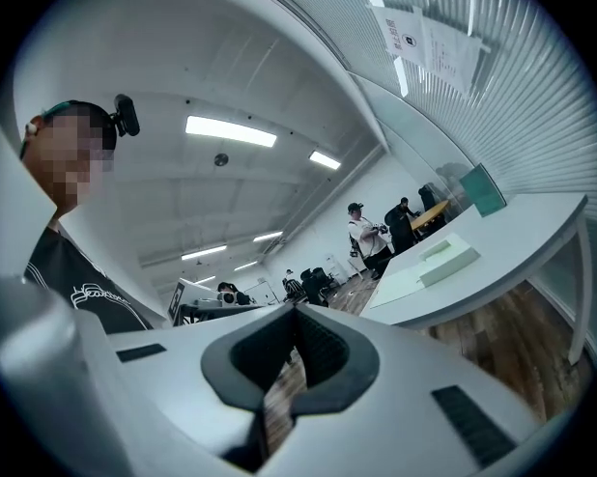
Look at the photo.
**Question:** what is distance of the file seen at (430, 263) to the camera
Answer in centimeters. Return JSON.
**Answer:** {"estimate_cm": 60.1}

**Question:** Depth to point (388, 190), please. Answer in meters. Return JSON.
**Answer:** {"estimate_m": 3.666}

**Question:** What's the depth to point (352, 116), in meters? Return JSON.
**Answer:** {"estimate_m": 2.834}

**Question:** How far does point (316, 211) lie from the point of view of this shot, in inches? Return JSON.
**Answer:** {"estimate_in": 196.6}

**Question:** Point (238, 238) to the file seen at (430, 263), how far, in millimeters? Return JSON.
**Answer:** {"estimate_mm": 5185}

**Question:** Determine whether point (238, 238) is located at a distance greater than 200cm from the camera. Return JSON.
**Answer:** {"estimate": true}

